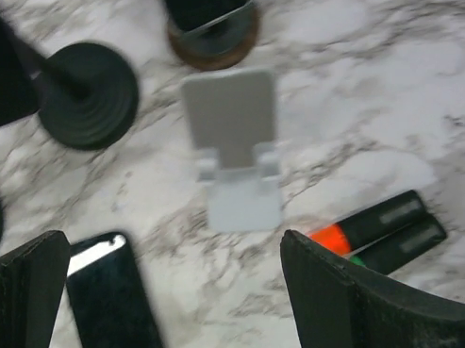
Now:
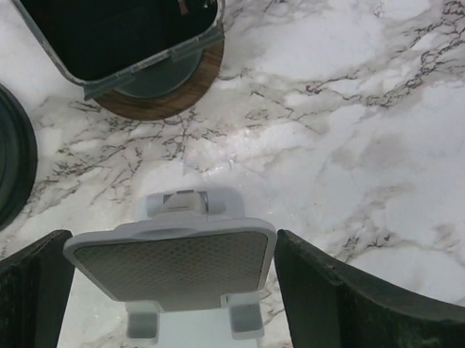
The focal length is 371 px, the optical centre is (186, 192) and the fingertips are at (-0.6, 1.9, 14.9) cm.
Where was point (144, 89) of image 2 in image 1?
[211, 49]
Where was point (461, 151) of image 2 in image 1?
[423, 85]
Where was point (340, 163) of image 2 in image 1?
[338, 95]
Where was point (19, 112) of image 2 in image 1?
[131, 69]
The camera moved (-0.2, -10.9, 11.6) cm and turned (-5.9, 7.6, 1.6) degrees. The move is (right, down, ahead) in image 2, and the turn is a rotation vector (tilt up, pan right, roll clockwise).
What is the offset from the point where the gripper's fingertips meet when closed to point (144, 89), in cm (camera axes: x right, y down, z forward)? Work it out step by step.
In image 1: (211, 49)
Lens distortion: small
With the camera's turn undone = (211, 49) rotated by (5.9, -7.6, -1.6) degrees = (157, 3)
Disparity in y = 3 - 89 = -86 px
Pixels from centre = 3 - 192 = -189 px
Depth = (focal length × move down - pixels from centre × move ahead) / disparity = (371 × (-10.9) - (-189) × 11.6) / (-86) = (-4043.9 - (-2192.4)) / (-86) = -1851.5 / (-86) = 21.5 cm
Right of the camera = (x - centre x) × depth / focal length = (144 - 186) × 21.5 / 371 = -2.4 cm
Down from the camera = (y - centre y) × depth / focal length = (89 - 192) × 21.5 / 371 = -6.0 cm
From the fingertips = (right, down, depth) - fingertips = (-2.4, -6.0, 21.5) - (-0.6, 1.9, 14.9) = (-1.8, -7.9, 6.6) cm
Between the fingers? no
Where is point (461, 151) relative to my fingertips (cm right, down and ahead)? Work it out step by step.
In image 1: (423, 85)
Lens distortion: small
With the camera's turn undone = (423, 85) rotated by (5.9, -7.6, -1.6) degrees = (362, 46)
Disparity in y = 46 - 151 = -105 px
Pixels from centre = 46 - 192 = -146 px
Depth = (focal length × move down - pixels from centre × move ahead) / disparity = (371 × (-10.9) - (-146) × 11.6) / (-105) = (-4043.9 - (-1693.6)) / (-105) = -2350.3 / (-105) = 22.4 cm
Right of the camera ≈ 16.9 cm
Down from the camera ≈ -2.5 cm
From the fingertips = (right, down, depth) - fingertips = (16.9, -2.5, 22.4) - (-0.6, 1.9, 14.9) = (17.5, -4.4, 7.5) cm
Between the fingers? no
